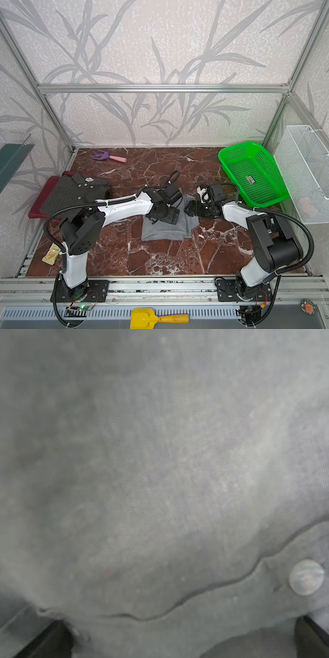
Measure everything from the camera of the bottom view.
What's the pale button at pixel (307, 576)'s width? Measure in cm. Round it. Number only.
1
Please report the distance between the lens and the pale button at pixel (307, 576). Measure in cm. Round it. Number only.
8
